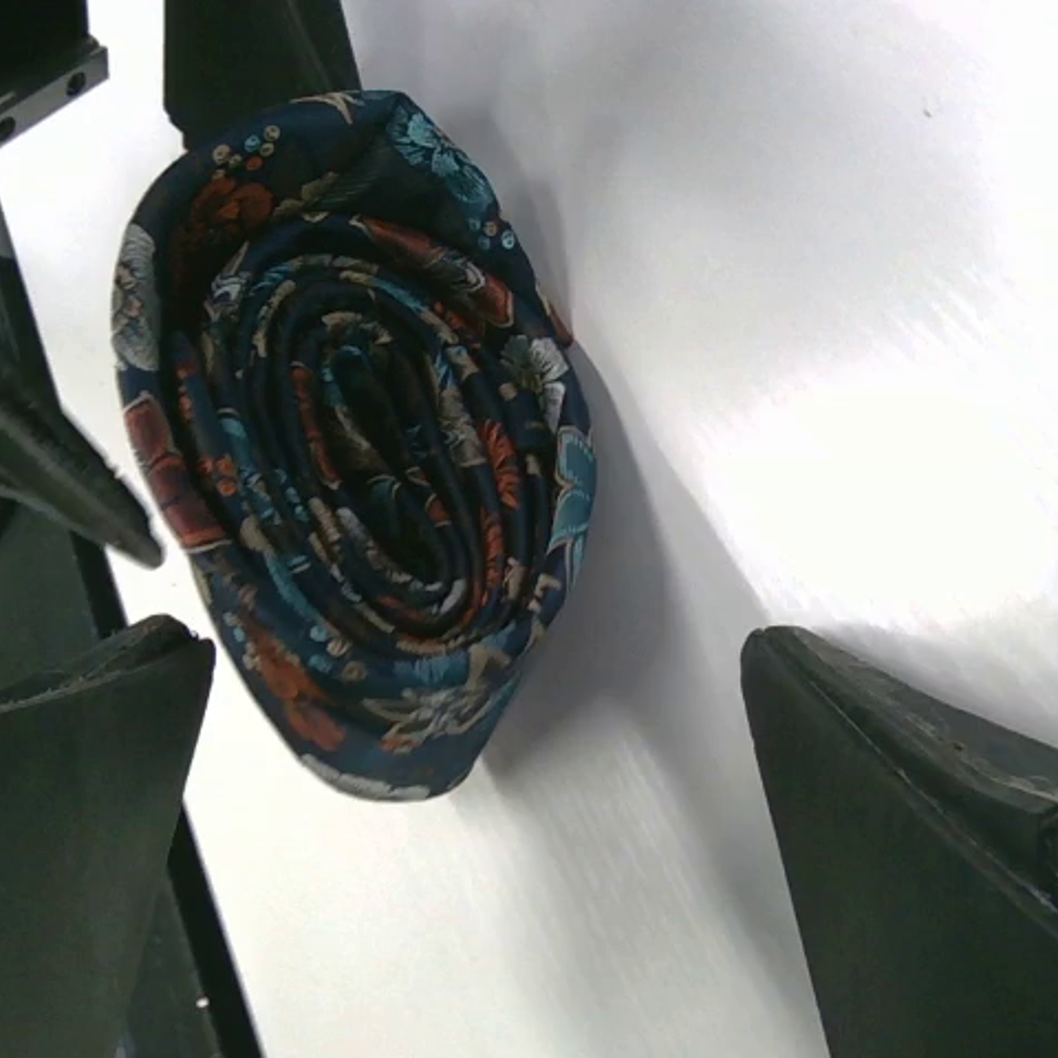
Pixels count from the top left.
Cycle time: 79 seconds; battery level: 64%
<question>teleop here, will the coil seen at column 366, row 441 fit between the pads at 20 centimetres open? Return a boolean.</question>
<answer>true</answer>
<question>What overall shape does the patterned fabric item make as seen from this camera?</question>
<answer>A rough oval</answer>
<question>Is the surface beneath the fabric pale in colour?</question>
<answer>Yes, the surface is white or very light grey.</answer>
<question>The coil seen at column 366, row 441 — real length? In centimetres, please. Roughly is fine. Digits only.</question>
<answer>11</answer>
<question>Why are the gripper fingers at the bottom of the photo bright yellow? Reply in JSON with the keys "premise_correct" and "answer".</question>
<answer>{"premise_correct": false, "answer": "The gripper fingers are not bright yellow; they are very dark, close to black."}</answer>
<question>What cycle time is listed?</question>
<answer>79 seconds</answer>
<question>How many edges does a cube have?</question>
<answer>A cube has 12 edges.</answer>
